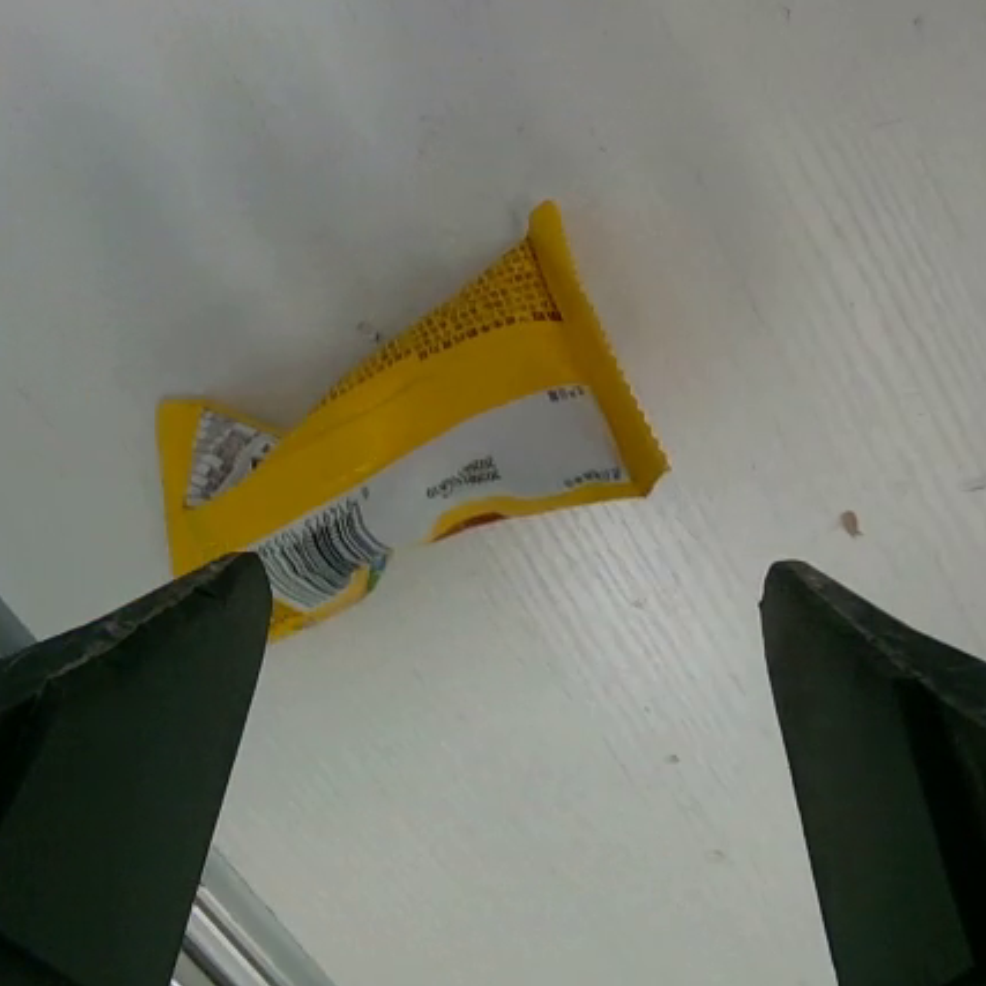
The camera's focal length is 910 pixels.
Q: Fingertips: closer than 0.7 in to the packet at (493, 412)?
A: No
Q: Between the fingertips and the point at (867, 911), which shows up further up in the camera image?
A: The fingertips
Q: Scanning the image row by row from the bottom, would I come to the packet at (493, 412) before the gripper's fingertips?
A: No
